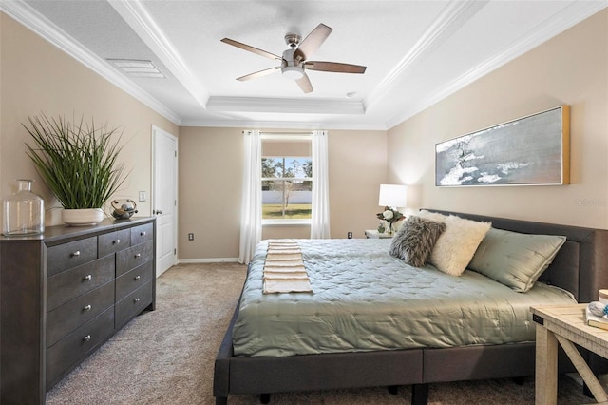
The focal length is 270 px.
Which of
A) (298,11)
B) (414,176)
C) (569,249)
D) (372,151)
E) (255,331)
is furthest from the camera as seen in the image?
(372,151)

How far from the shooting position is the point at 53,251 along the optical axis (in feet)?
5.18

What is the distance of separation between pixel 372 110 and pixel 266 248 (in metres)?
2.62

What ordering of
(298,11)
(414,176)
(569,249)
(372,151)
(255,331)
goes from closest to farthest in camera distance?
(255,331) < (569,249) < (298,11) < (414,176) < (372,151)

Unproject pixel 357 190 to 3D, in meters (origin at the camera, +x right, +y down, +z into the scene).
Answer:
(0.98, -0.22, 4.87)

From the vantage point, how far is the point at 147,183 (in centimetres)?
355

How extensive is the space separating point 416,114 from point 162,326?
3987 millimetres

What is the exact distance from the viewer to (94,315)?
1.95m

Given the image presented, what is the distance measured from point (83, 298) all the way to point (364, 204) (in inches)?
160

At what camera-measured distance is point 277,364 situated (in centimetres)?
143

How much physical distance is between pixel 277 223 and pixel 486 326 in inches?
142

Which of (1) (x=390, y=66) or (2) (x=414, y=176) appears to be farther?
(2) (x=414, y=176)

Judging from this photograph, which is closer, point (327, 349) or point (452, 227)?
point (327, 349)

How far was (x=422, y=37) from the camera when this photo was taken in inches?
92.7

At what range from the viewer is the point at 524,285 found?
172 cm

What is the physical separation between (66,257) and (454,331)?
7.85ft

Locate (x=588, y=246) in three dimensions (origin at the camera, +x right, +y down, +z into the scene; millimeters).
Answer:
(1701, 264, 1601)

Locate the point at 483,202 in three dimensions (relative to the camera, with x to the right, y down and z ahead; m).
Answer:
(1.72, 0.00, 2.58)

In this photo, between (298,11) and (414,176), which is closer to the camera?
(298,11)

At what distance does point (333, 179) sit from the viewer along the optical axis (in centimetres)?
483

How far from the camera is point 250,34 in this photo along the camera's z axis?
2.36m

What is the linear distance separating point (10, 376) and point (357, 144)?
15.4 feet

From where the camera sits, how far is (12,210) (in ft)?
5.43
